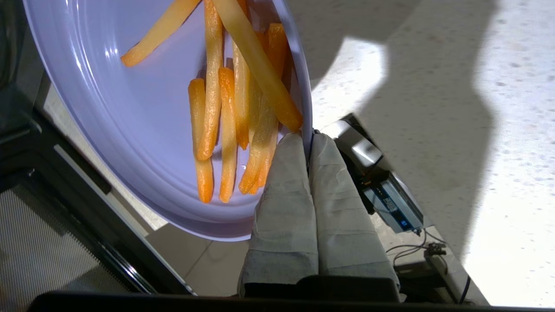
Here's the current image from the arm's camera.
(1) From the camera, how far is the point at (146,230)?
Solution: It's roughly 47.2cm from the lens.
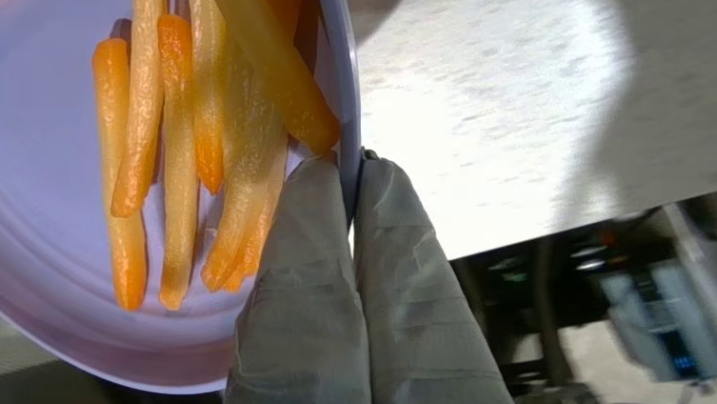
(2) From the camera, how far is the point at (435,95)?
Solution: It's roughly 27.1cm from the lens.
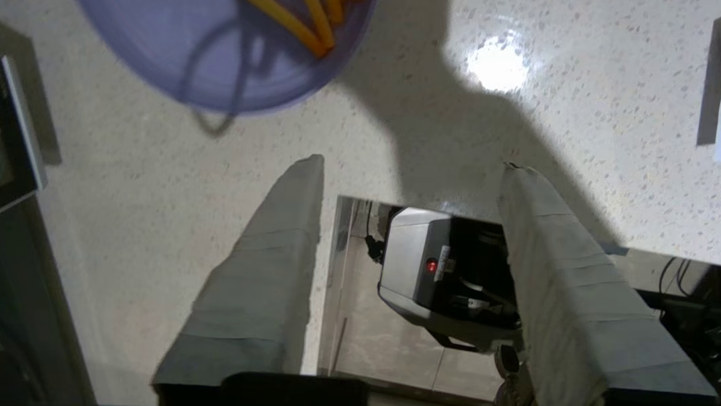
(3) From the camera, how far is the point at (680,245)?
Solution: It's roughly 32.3cm from the lens.
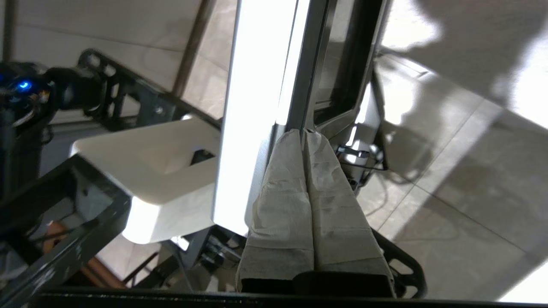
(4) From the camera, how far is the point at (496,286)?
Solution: It's roughly 102.7cm from the lens.
